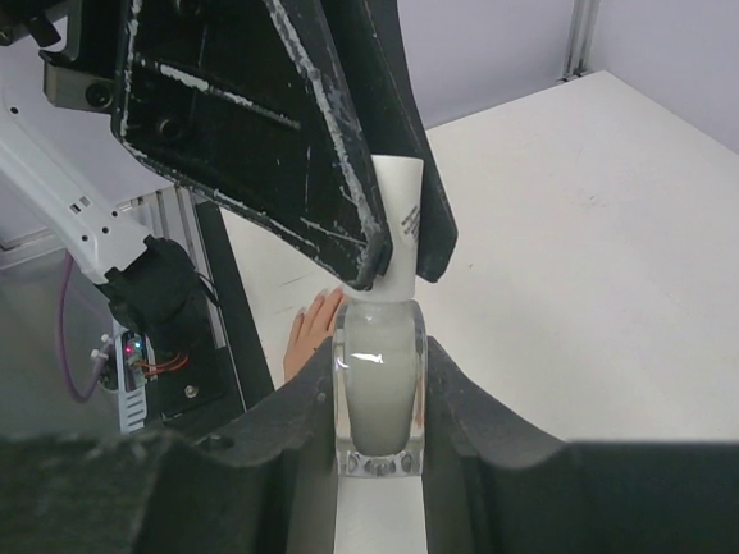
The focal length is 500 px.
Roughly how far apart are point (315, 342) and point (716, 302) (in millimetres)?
447

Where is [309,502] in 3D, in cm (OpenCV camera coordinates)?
(-1.0, 3.7, 8.1)

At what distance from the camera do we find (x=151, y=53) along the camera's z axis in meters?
0.12

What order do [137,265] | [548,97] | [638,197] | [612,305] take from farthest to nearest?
[548,97]
[638,197]
[612,305]
[137,265]

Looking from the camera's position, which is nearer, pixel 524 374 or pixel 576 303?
pixel 524 374

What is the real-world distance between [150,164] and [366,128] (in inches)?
2.23

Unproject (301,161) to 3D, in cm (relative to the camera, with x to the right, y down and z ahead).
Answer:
(-1.5, -2.5, 11.1)

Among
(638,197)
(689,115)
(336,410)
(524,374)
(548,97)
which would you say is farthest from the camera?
(548,97)

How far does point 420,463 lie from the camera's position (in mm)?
117

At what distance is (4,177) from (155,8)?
39.5 cm

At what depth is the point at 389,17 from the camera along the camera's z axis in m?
0.13

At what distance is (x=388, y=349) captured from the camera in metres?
0.11

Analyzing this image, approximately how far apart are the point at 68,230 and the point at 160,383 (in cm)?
19.8

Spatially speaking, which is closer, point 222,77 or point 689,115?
point 222,77

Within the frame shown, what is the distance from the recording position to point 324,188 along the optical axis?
108 mm

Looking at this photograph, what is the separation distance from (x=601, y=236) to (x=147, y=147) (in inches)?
23.89

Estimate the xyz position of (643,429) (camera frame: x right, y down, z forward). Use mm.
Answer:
(261, 145, 461)

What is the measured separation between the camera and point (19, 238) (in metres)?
0.76

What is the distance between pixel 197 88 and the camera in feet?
0.41

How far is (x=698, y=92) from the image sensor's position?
716mm

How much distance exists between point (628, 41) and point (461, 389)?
2.991 ft

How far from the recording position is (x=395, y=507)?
448mm

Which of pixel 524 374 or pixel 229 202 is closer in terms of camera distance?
pixel 229 202
